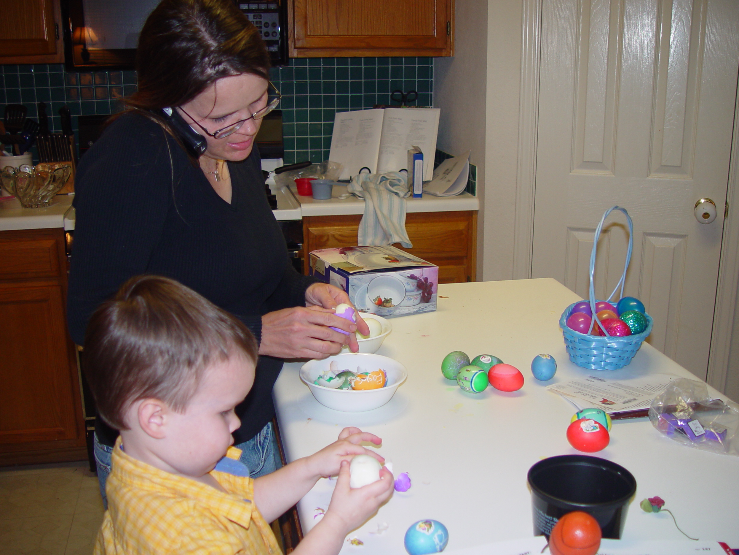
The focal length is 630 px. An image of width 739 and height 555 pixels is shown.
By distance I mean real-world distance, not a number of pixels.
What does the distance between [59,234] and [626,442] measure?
2043 mm

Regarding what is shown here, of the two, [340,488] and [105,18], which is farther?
[105,18]

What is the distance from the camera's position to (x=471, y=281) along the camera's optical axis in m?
2.68

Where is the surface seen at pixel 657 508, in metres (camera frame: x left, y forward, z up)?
(-0.37, 0.82, -0.30)

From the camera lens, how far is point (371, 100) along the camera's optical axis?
3100 mm

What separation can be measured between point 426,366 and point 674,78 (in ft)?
5.66

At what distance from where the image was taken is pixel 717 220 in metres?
2.40

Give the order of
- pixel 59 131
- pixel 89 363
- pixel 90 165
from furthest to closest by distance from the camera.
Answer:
pixel 59 131
pixel 90 165
pixel 89 363

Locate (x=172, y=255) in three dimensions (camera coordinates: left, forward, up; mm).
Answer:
(337, 1087, 37)

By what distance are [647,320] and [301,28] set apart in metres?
1.97

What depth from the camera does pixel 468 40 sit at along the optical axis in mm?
2587

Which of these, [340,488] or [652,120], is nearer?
[340,488]

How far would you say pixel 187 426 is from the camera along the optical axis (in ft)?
2.48

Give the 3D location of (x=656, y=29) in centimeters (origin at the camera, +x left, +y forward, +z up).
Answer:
(-104, 230, 90)

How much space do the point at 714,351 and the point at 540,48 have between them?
1.38m

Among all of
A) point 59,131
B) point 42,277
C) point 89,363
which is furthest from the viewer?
point 59,131

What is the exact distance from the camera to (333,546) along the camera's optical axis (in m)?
0.74

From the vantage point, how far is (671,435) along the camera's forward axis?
39.1 inches

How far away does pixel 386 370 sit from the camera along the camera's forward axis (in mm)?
1148

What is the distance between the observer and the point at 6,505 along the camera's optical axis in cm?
228

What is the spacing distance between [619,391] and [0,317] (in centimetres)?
216

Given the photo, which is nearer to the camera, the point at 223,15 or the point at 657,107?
the point at 223,15

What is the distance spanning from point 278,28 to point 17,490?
2.08 m
